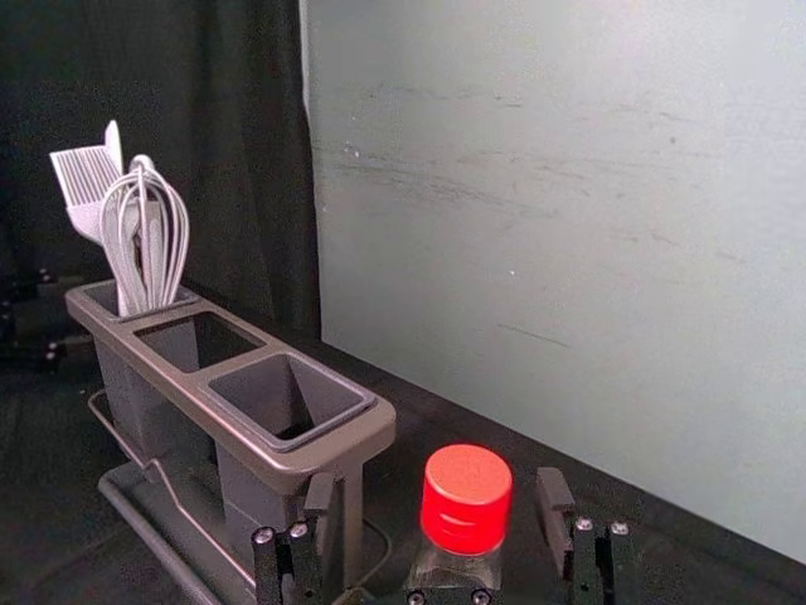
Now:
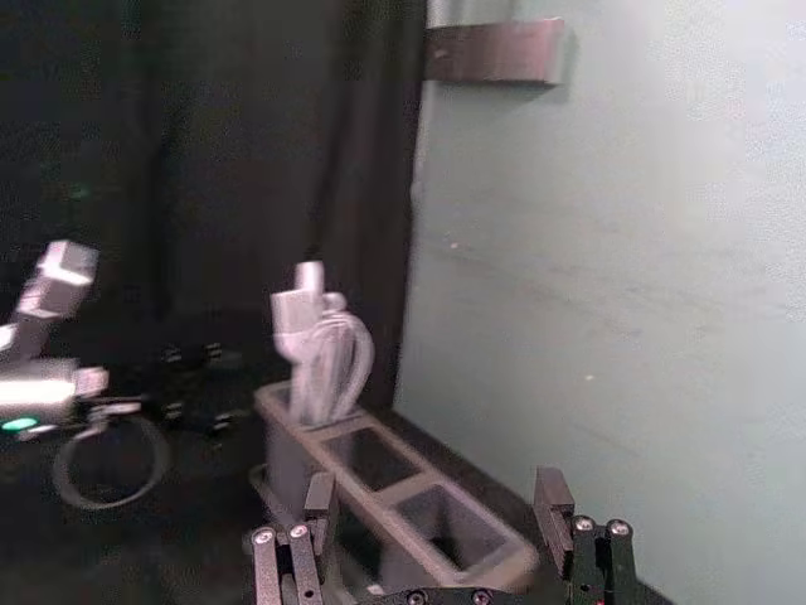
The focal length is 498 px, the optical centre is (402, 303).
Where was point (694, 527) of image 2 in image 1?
[629, 406]
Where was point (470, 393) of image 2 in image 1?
[396, 314]
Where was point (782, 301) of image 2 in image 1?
[693, 150]
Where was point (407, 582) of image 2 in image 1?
[237, 476]
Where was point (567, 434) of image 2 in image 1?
[497, 336]
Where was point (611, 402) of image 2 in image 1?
[536, 294]
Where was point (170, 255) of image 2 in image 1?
[19, 197]
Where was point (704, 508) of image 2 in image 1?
[637, 385]
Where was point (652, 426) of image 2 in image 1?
[579, 311]
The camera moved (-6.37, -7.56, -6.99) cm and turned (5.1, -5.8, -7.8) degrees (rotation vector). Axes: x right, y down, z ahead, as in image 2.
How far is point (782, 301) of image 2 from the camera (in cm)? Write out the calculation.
Match in image 1: (693, 150)
Lens distortion: small
Without the rotation = (693, 150) rotated by (-5.1, 5.8, 7.8) degrees = (775, 234)
Shift in y = 234 - 301 = -67 px
Pixels from centre = 234 - 303 = -69 px
Depth = (focal length * move down - pixels from centre * move ahead) / shift = (498 * (-7.56) - (-69) * (-6.99)) / (-67) = (-3764.88 - 482.31) / (-67) = -4247.19 / (-67) = 63.4 cm
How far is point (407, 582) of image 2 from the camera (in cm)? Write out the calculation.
Match in image 1: (237, 476)
Lens distortion: small
Without the rotation = (237, 476) rotated by (-5.1, 5.8, 7.8) degrees = (262, 500)
Shift in x = 262 - 407 = -145 px
Pixels from centre = 262 - 402 = -140 px
Depth = (focal length * move right - pixels from centre * move ahead) / shift = (498 * (-6.37) - (-140) * (-6.99)) / (-145) = (-3172.26 - 978.6) / (-145) = -4150.86 / (-145) = 28.6 cm
